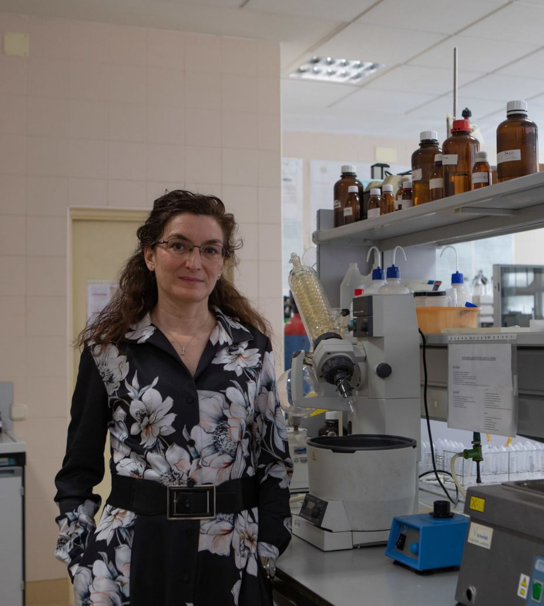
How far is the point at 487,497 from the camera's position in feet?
4.01

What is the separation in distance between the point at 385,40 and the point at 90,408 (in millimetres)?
3199

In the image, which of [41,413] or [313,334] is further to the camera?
[41,413]

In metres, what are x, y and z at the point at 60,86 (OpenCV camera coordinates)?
(-1.11, -1.14, 3.79)

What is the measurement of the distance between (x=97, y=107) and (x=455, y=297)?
98.6 inches

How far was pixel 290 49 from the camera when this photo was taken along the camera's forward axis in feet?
13.8

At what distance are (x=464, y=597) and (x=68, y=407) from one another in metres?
2.84

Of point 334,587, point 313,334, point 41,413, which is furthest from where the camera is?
point 41,413

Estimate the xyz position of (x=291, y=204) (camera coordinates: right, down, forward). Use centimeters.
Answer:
(16, -78, 568)

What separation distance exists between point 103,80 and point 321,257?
200 cm

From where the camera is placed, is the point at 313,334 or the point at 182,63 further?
the point at 182,63

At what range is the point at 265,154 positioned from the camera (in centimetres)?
414

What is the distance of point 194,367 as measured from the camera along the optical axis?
155 centimetres

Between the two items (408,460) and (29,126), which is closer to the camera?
(408,460)

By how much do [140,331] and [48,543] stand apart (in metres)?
2.53

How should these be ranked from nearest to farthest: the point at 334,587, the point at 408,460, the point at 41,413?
the point at 334,587 → the point at 408,460 → the point at 41,413

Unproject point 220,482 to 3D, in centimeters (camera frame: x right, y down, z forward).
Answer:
(-11, 37, 149)

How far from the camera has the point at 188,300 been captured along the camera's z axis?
1.55 m

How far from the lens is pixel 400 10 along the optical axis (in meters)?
3.65

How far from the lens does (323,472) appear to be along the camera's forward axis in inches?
67.7

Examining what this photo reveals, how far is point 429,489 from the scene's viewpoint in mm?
2252

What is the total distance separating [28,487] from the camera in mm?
3672

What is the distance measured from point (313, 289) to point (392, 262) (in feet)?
0.97
